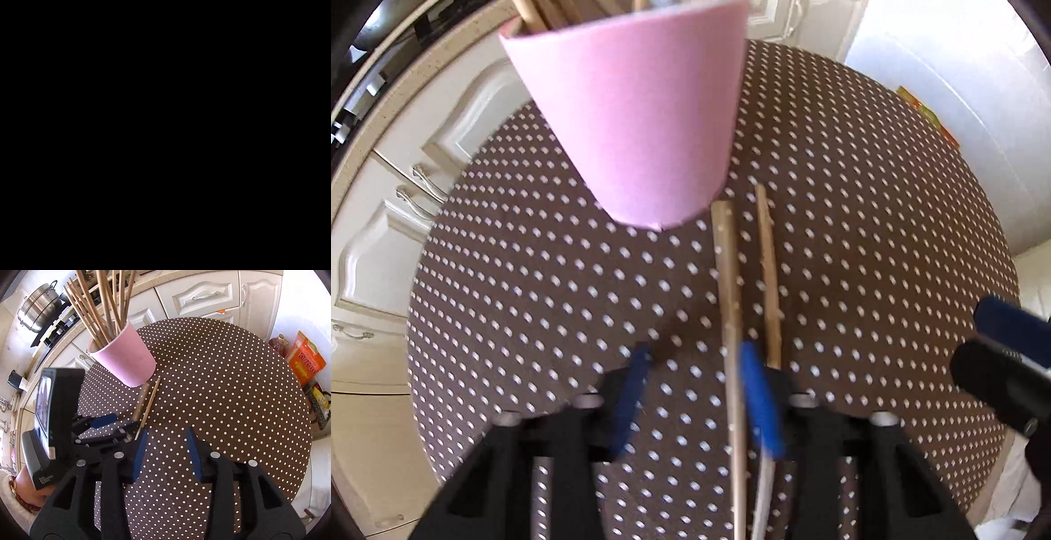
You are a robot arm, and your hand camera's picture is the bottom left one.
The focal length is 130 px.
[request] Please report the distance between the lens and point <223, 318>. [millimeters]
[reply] The depth is 507 millimeters.
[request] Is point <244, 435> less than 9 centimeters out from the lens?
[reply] Nope.
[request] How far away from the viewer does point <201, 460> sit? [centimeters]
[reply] Close to 7.5 centimeters.
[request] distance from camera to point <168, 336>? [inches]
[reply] It's about 10.3 inches away.
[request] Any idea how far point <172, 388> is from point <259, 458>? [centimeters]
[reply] approx 18.1 centimeters
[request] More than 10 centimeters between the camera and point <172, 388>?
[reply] Yep.
